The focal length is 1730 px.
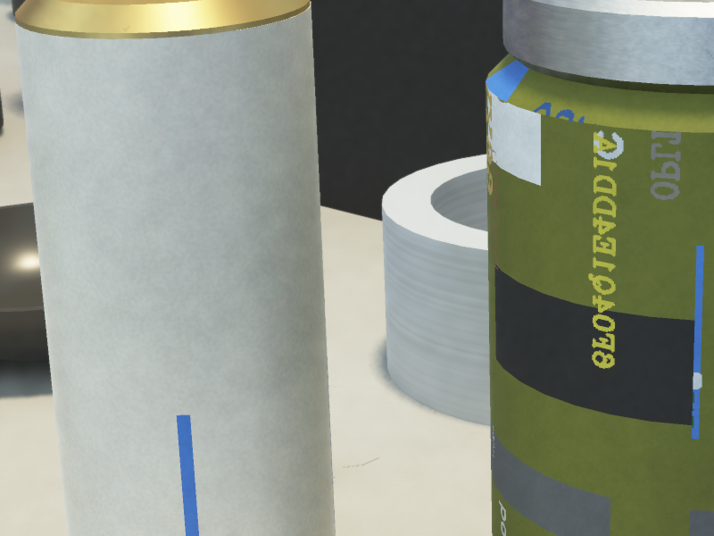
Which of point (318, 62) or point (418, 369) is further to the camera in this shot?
point (318, 62)

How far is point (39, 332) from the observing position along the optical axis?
1.562ft

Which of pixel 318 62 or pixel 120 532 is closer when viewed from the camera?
pixel 120 532

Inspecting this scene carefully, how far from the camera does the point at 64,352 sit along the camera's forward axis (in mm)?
316

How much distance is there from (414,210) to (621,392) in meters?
0.177

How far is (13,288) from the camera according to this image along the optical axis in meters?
0.551

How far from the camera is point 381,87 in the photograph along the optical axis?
1.984ft

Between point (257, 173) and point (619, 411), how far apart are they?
7.5cm

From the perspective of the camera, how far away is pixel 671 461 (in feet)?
0.973

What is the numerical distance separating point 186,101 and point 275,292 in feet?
0.130

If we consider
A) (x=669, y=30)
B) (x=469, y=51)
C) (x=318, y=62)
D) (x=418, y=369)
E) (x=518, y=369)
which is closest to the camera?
(x=669, y=30)

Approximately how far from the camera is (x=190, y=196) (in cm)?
29.6

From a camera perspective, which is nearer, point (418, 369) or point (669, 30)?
point (669, 30)

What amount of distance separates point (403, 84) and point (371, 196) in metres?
0.047

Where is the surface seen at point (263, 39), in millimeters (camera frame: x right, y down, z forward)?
(-16, -39, 295)

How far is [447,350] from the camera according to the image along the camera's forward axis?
449 millimetres

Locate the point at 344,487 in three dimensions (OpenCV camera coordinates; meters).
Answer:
(-0.003, 0.053, 0.417)

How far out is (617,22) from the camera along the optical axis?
280mm

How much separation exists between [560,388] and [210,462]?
0.064 metres

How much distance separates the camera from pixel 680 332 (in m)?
0.289

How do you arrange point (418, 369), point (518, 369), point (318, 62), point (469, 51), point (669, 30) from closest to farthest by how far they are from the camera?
point (669, 30) → point (518, 369) → point (418, 369) → point (469, 51) → point (318, 62)

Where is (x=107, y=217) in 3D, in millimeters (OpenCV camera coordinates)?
(-43, -9, 299)

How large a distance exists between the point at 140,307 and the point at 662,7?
0.103m
